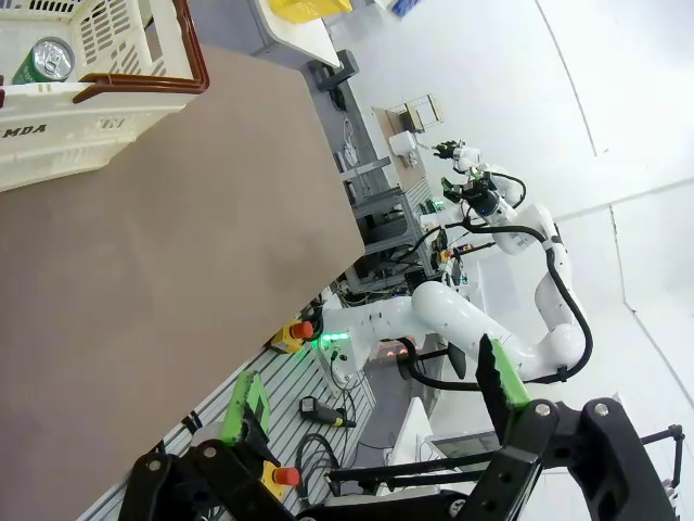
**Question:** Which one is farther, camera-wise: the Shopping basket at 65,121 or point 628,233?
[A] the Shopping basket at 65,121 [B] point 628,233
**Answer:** B

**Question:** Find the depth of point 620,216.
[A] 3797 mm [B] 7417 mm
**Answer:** A

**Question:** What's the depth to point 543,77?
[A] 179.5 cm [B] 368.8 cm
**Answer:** B

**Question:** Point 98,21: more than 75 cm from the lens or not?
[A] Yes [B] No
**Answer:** B

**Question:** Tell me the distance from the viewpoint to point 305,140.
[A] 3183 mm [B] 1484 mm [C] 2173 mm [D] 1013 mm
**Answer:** D

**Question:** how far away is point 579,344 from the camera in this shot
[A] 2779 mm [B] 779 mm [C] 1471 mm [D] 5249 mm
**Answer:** B

